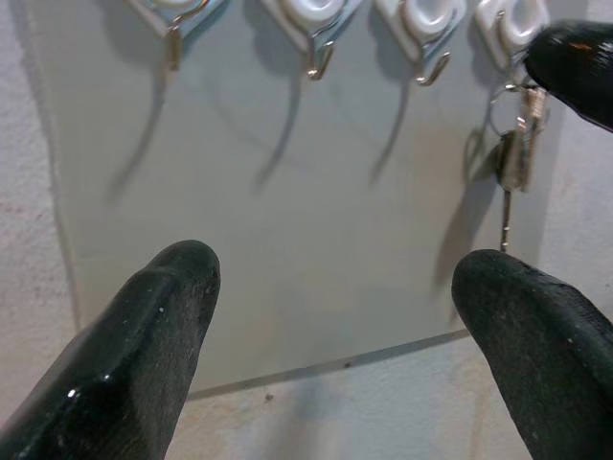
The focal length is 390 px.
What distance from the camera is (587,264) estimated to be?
1.064ft

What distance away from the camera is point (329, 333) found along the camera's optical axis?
24.3 cm

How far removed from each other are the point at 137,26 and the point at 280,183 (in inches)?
3.65

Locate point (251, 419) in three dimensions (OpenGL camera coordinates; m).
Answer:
(-0.036, -0.120, -0.241)

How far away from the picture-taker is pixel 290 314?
0.229 meters

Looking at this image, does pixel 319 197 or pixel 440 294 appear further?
pixel 440 294

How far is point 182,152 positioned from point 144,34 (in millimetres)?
51

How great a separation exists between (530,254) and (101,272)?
285mm

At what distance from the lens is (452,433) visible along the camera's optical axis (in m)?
0.316

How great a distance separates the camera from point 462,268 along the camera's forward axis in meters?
0.099

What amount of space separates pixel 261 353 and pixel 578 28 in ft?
0.686

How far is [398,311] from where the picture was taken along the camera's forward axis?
0.846ft

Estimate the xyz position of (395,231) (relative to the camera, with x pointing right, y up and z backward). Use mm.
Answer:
(52, -4, -237)

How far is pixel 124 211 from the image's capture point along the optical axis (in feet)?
0.601

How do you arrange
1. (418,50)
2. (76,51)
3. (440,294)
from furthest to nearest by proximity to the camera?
(440,294) → (418,50) → (76,51)

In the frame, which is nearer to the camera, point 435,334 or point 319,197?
point 319,197

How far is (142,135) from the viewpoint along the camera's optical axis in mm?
176

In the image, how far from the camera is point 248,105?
18.8 cm

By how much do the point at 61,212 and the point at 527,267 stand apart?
0.183 m

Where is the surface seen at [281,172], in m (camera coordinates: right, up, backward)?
(-0.014, 0.028, -0.203)

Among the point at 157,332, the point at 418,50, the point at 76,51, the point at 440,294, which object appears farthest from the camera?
the point at 440,294

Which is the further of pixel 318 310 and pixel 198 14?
pixel 318 310

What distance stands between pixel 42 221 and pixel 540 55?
0.703 feet
